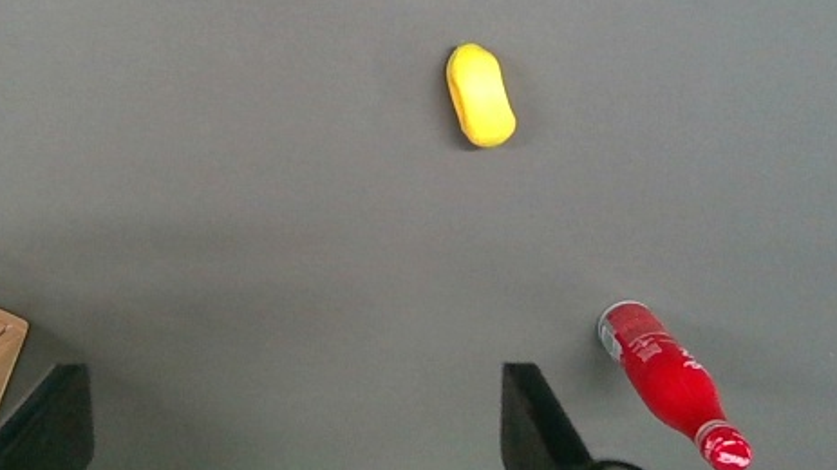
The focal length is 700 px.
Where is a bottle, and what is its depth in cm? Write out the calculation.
Position in the image: (675, 385)
Endpoints: (652, 411), (700, 365)
Size in the image = sqrt((700 - 652)^2 + (411 - 365)^2) = 66 px
Actual size ≈ 5.0 cm
Depth = focal length * actual size / size in the image = 700 * 5.0 / 66 = 53.0 cm
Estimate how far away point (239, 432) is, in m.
0.66
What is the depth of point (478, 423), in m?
0.65
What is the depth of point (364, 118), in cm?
59.9
